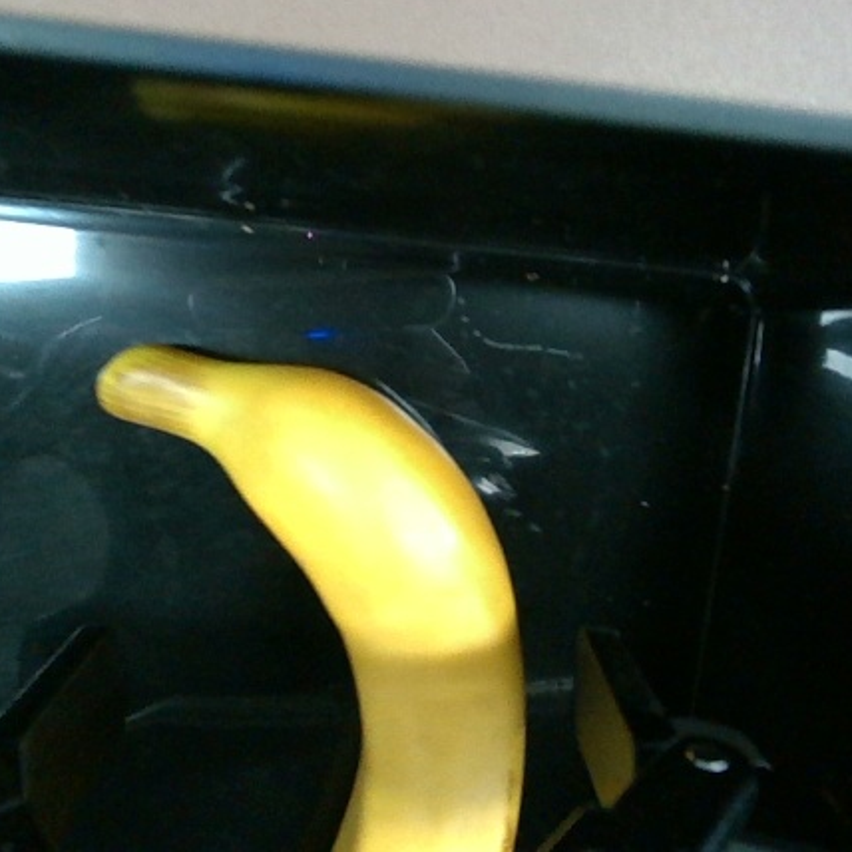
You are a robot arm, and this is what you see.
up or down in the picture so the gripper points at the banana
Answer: up
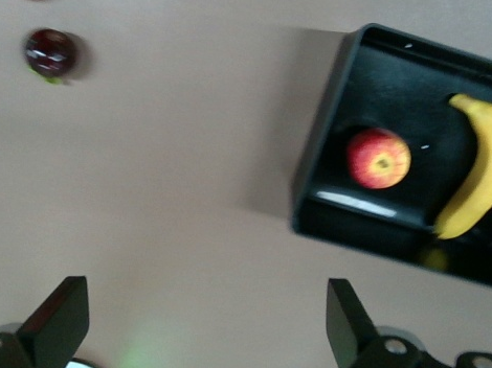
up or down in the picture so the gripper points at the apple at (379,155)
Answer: up
